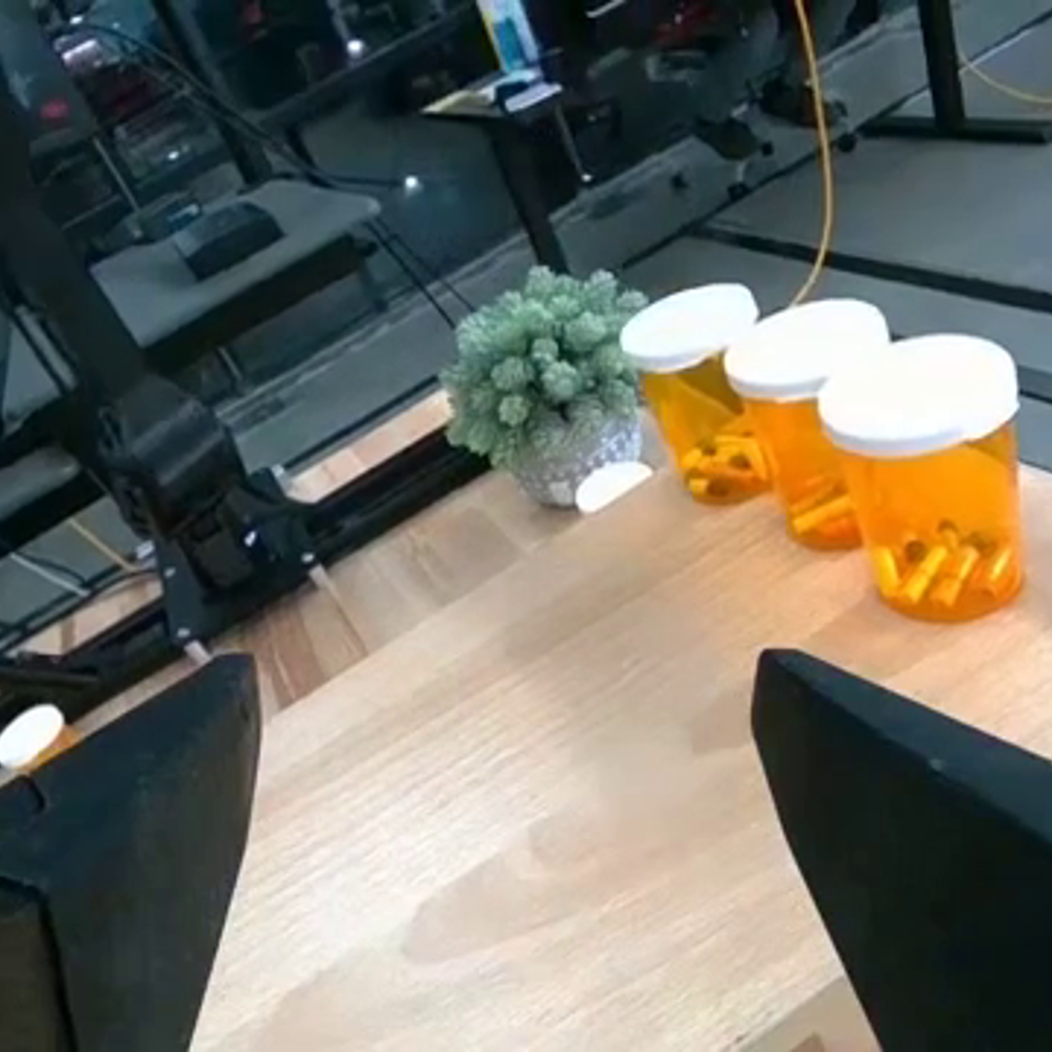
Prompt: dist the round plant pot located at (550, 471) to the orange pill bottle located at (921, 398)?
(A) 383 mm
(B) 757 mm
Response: (A)

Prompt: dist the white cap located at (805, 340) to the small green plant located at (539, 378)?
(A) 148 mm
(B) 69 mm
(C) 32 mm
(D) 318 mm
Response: (D)

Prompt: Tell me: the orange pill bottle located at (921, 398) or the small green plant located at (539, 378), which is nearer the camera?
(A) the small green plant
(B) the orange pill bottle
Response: (B)

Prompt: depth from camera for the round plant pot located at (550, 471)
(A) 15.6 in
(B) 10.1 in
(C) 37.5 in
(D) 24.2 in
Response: (D)

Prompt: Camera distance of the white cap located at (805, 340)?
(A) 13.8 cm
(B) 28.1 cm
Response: (B)

